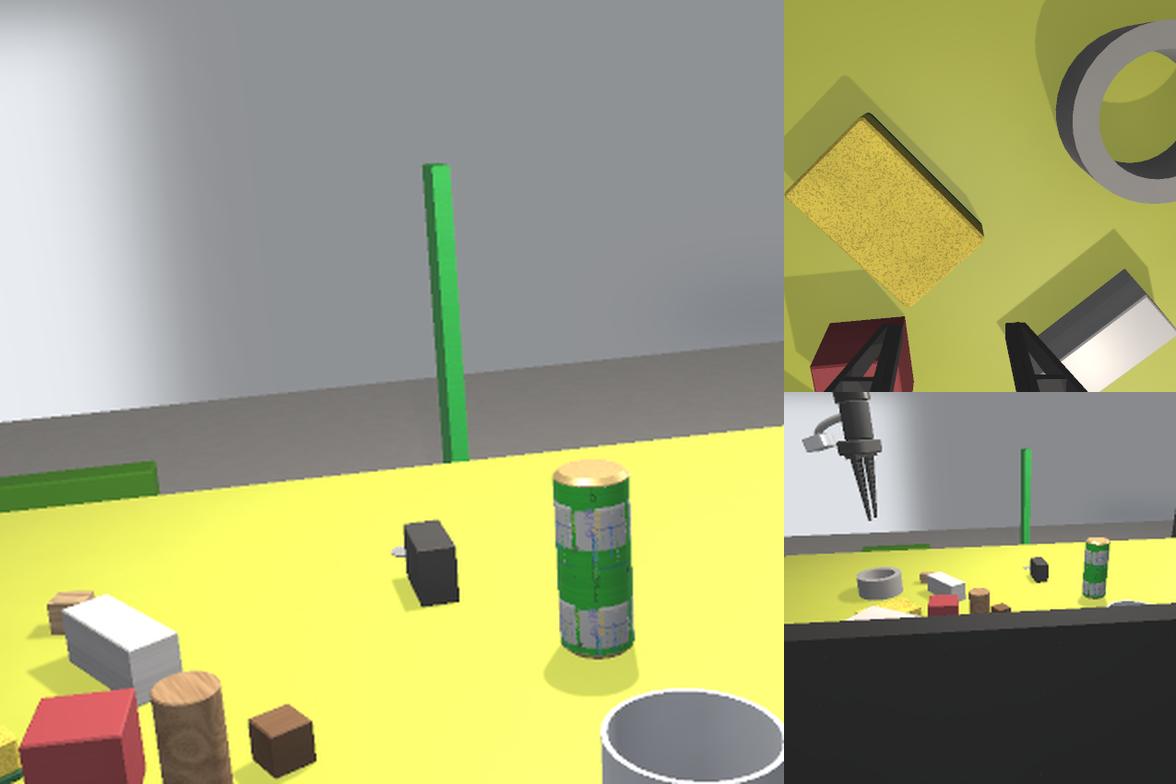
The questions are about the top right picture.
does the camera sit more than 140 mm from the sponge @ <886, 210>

yes

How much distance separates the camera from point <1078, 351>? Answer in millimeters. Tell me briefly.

Along the camera's viewing axis, point <1078, 351> is 339 mm out.

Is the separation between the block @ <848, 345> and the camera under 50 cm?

yes

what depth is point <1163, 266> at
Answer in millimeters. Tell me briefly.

The depth of point <1163, 266> is 373 mm.

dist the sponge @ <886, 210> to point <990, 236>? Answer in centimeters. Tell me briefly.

The segment joining the sponge @ <886, 210> and point <990, 236> has a length of 8.1 cm.

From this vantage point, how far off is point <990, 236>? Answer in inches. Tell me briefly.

In camera coordinates, point <990, 236> has a depth of 14.2 in.

